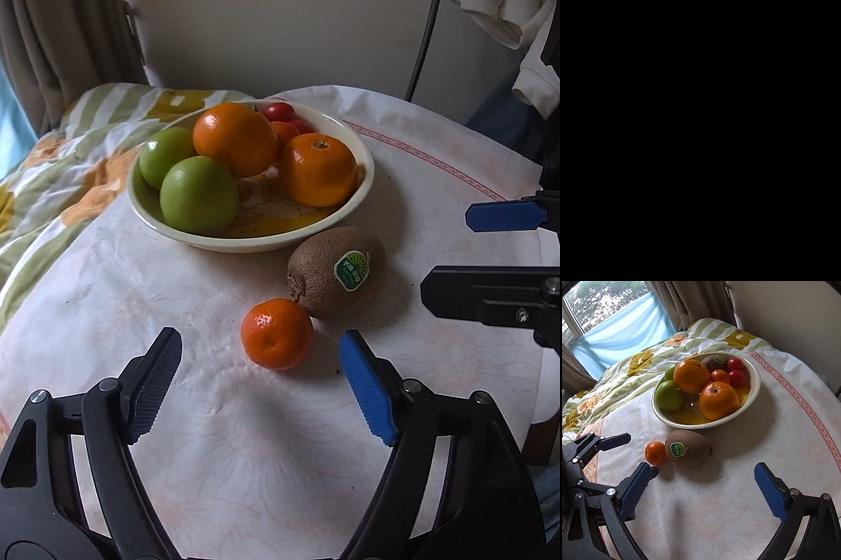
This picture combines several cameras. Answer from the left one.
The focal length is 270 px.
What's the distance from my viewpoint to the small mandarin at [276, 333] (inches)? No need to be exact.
5 inches
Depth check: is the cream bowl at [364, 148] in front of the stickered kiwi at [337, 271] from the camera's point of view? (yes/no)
no
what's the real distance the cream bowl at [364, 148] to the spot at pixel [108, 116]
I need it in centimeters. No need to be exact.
90 centimeters
